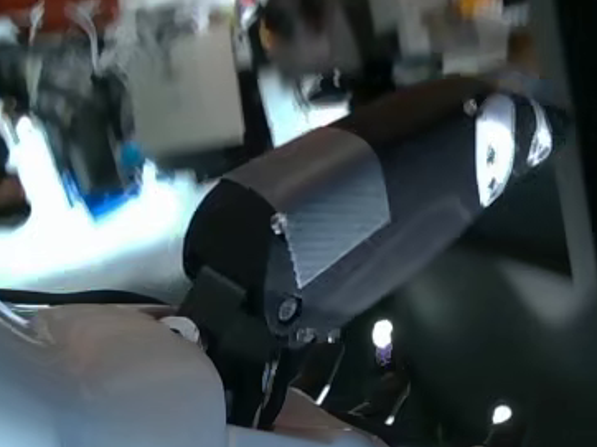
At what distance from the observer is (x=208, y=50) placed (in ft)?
6.86

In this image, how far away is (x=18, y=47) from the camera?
163.9cm

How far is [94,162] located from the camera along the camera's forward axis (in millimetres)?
2507

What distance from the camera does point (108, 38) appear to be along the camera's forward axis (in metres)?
1.84

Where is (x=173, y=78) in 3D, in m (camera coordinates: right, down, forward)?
(-0.398, -0.474, 2.173)

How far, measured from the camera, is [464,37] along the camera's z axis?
4742 millimetres

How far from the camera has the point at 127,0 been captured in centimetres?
186.3

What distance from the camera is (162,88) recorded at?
2204 millimetres

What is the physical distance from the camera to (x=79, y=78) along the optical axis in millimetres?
2111

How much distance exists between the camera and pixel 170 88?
7.179 ft
